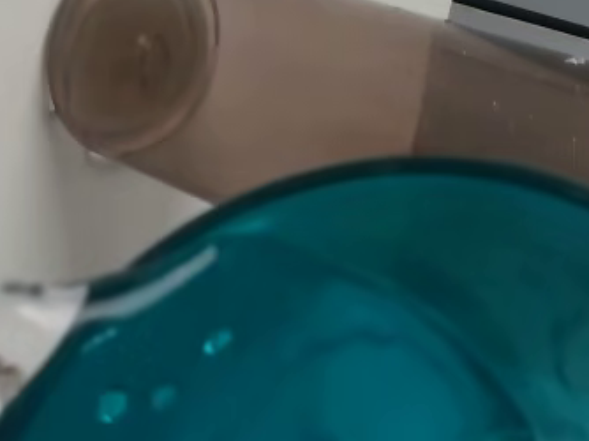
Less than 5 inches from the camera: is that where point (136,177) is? no
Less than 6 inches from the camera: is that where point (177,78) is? no
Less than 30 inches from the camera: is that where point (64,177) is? yes
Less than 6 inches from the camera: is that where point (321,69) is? no
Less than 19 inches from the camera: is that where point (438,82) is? yes
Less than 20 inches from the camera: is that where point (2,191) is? yes
